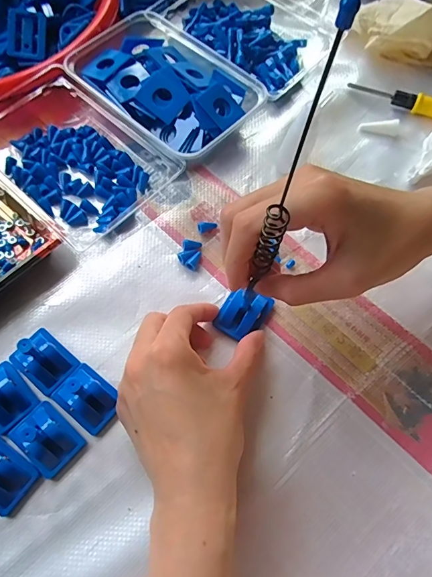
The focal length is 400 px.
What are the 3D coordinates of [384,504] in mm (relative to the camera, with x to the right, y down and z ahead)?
(112, 144, 262)

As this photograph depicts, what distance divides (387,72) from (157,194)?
0.290m

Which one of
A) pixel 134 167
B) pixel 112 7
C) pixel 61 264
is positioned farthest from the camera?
pixel 112 7

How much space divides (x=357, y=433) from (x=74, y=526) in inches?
7.96

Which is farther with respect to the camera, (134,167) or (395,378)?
(134,167)

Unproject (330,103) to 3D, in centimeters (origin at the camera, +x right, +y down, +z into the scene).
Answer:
(11.2, -18.0, 41.7)

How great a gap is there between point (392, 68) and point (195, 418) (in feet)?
1.411

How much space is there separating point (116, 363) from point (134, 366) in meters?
0.059

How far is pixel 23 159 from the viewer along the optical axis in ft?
1.220

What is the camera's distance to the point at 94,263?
0.335 meters

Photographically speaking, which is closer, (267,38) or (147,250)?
(147,250)

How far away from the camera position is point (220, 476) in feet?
0.721

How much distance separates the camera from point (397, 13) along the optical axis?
469mm

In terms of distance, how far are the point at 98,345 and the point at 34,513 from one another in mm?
121

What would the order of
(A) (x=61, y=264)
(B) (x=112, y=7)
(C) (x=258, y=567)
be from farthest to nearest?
(B) (x=112, y=7), (A) (x=61, y=264), (C) (x=258, y=567)

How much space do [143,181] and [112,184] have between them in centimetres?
2.7

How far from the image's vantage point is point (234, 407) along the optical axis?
0.815 ft

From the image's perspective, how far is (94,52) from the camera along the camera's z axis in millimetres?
403

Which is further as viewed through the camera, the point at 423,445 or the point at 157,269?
the point at 157,269

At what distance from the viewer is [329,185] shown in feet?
0.717

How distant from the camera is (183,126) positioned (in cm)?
38.3

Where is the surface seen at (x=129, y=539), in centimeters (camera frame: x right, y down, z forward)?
(-5.6, 16.2, 24.6)

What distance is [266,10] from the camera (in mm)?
450
